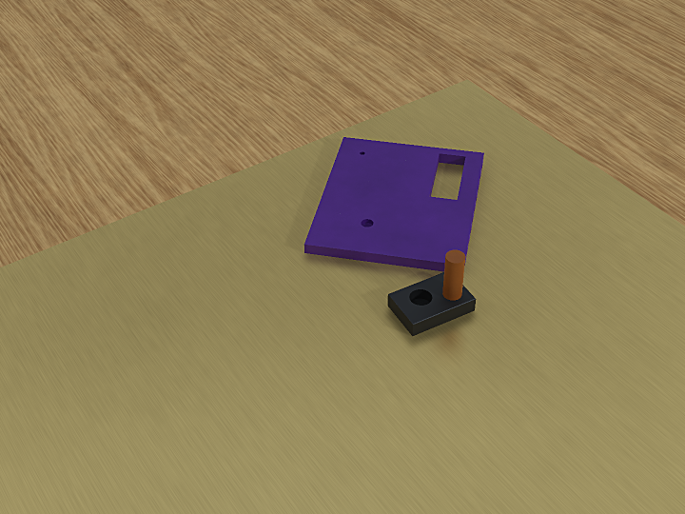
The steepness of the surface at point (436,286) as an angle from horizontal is 0°.
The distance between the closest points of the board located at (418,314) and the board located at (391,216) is 1.3 cm.
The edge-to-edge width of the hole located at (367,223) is 1.3 cm.
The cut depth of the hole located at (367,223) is 0.5 cm.
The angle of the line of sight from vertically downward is 48°.
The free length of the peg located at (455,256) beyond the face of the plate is 4.6 cm.
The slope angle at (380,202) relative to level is 0°.
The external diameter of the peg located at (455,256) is 1.8 cm.
